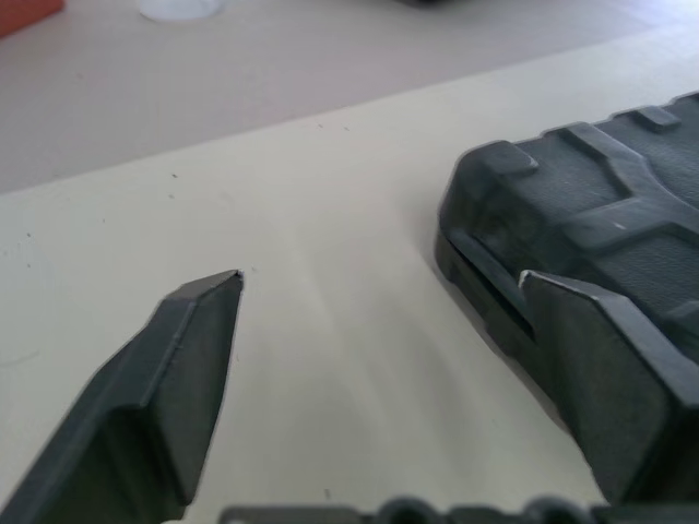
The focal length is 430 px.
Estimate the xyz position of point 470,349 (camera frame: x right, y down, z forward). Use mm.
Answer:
(51, 37, 182)

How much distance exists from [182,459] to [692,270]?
166 mm

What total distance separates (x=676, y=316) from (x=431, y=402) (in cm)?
8.6

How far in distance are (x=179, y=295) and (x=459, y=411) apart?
0.12 metres

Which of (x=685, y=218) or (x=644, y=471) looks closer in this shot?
(x=644, y=471)

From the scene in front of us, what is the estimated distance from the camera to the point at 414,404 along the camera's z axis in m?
0.16

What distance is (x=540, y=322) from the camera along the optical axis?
0.10m

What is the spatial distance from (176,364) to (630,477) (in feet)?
0.24

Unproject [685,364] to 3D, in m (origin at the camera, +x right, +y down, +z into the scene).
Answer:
(0.050, 0.015, 0.064)

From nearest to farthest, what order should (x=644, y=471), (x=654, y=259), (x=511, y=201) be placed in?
1. (x=644, y=471)
2. (x=654, y=259)
3. (x=511, y=201)

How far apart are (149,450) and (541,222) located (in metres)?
0.15

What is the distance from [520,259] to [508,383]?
50 millimetres

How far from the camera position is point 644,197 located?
17.1 cm

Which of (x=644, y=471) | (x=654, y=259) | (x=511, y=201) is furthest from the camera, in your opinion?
(x=511, y=201)

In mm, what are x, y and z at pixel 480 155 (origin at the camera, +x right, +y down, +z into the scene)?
(59, -48, 193)

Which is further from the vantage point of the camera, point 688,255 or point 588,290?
point 688,255

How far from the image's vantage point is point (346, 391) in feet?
0.55

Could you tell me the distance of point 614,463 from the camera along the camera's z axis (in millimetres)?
69

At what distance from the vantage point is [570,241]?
0.16 m

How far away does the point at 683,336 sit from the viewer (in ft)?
0.42

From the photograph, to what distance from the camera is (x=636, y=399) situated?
2.54 inches

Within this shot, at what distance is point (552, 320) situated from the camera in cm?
9.2

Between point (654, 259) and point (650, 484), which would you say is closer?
point (650, 484)
